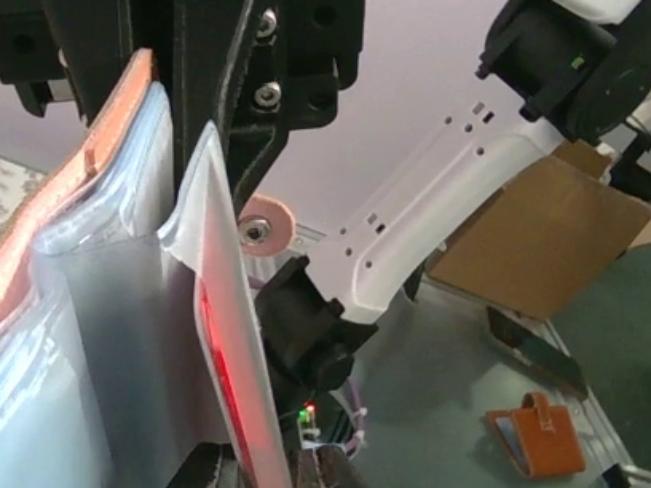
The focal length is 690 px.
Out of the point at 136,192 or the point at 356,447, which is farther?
the point at 356,447

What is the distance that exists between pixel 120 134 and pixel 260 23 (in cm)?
6.6

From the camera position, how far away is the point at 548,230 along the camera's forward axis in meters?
0.953

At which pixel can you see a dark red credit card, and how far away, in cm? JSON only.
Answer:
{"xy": [236, 362], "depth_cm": 10.2}

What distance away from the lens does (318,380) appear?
1.722 feet

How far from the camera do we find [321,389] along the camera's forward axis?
537 millimetres

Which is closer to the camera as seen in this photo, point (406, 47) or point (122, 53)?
point (122, 53)

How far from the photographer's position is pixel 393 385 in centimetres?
75.2

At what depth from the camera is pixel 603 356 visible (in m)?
3.034

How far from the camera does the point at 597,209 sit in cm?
95.0

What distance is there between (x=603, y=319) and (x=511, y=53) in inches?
124.42

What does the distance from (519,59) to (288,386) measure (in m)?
0.291

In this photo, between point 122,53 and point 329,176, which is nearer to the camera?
point 122,53

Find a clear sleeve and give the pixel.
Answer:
[74, 378]

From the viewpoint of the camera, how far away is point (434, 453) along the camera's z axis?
0.704 metres

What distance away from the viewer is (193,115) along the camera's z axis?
0.132 meters

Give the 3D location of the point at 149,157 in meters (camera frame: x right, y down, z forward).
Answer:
(-0.027, -0.013, 0.104)

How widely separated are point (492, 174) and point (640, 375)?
9.674 ft

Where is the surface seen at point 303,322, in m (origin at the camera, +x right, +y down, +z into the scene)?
(-0.017, 0.058, 0.517)
